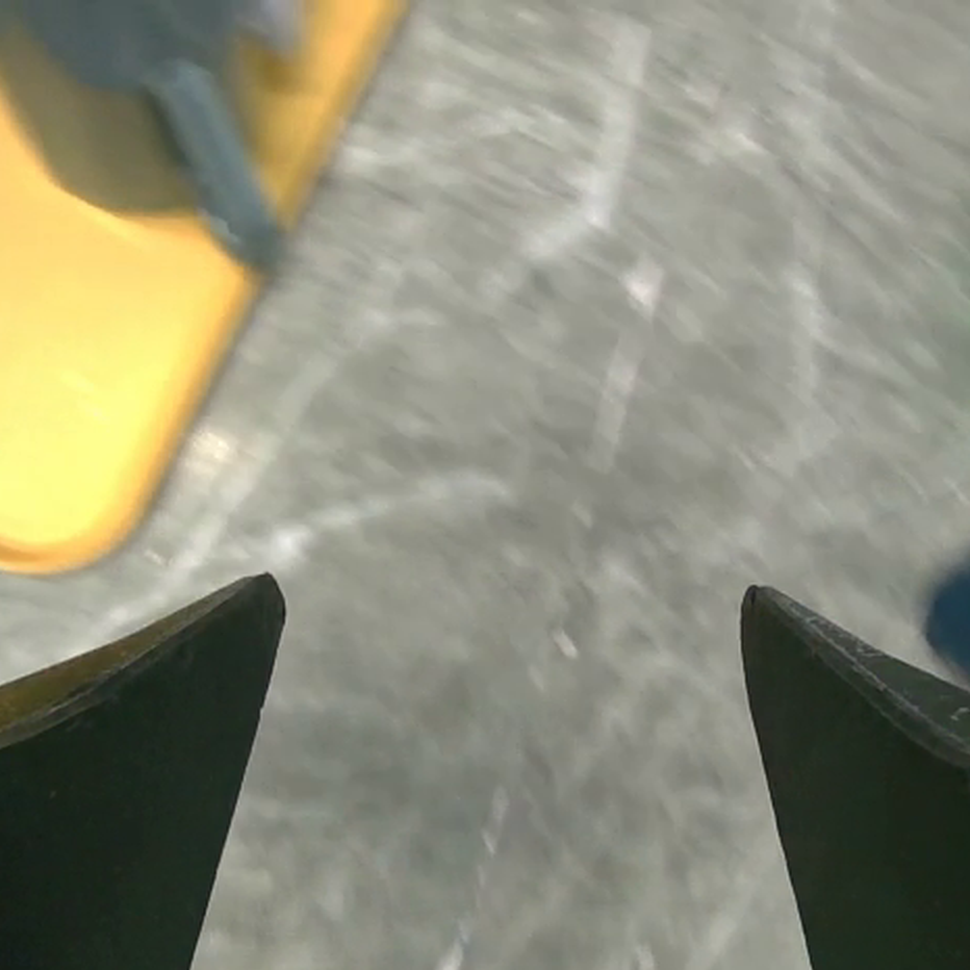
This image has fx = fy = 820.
(1) Would the yellow tray at pixel <55, 332> be right of centre in a horizontally flipped copy of this image?
(a) no
(b) yes
Solution: (b) yes
(2) Which way should a virtual pan shift the view, left or right, so that the handle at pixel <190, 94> drifts toward the edge?
(a) left
(b) right
Solution: (b) right
(3) Suppose the handle gets nudged to the right in the picture; would it end up more centred?
(a) no
(b) yes
Solution: (b) yes
